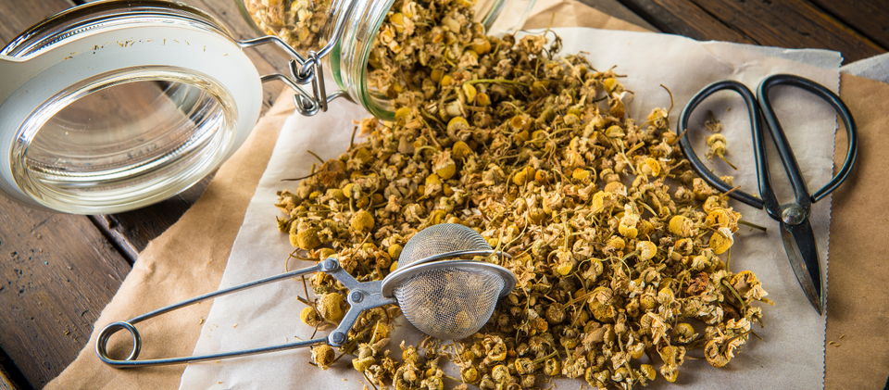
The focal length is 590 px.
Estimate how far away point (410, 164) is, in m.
0.252
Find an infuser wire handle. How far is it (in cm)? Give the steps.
Position in the image: (334, 338)
Edges: (95, 349), (393, 299)
Span in the image = √((393 - 95)² + (349 - 299)²) = 302 px
True span ≈ 11.0 cm
Depth = focal length × true span / span in the image = 590 × 11.0 / 302 = 21.5 cm
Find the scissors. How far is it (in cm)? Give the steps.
Position in the image: (768, 196)
Edges: (736, 81), (823, 309)
Span in the image = √((823 - 736)² + (309 - 81)²) = 244 px
True span ≈ 9.8 cm
Depth = focal length × true span / span in the image = 590 × 9.8 / 244 = 23.7 cm
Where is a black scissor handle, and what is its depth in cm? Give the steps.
Position in the image: (783, 138)
Edges: (779, 74), (835, 188)
Span in the image = √((835 - 779)² + (188 - 74)²) = 127 px
True span ≈ 5.4 cm
Depth = focal length × true span / span in the image = 590 × 5.4 / 127 = 25.1 cm
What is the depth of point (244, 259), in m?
0.245
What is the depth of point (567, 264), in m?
0.212
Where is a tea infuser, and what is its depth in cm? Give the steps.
Position in the image: (410, 286)
Edges: (95, 349), (514, 275)
Span in the image = √((514 - 95)² + (349 - 275)²) = 425 px
True span ≈ 15.2 cm
Depth = focal length × true span / span in the image = 590 × 15.2 / 425 = 21.1 cm
